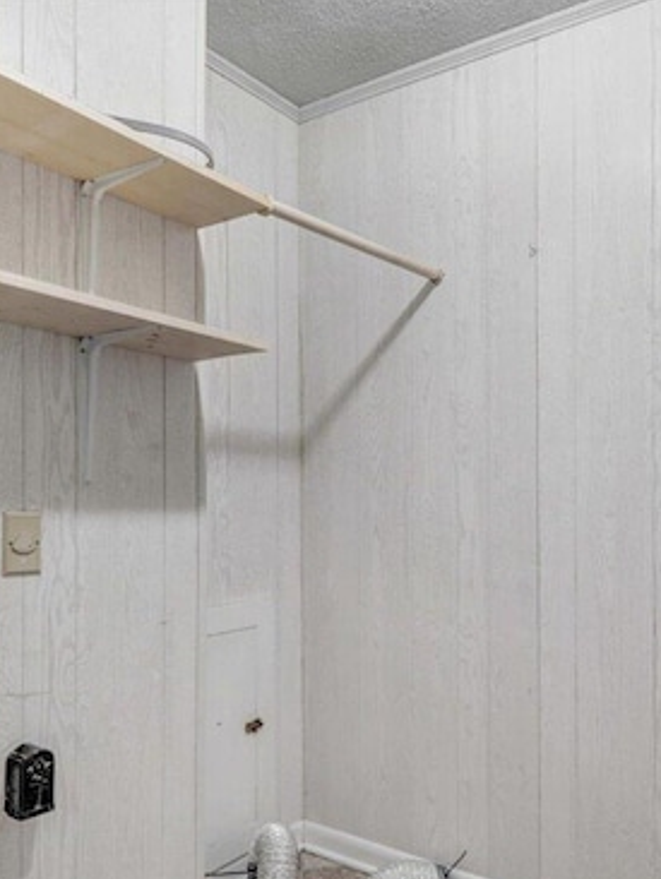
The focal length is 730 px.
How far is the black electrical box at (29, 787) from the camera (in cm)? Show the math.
Opposite edges: (27, 743), (26, 821)
True span ≈ 13.8 cm
Span in the image = sqrt((27 - 26)^2 + (821 - 743)^2) = 78 px
Depth = focal length * true span / span in the image = 730 * 13.8 / 78 = 129.2 cm
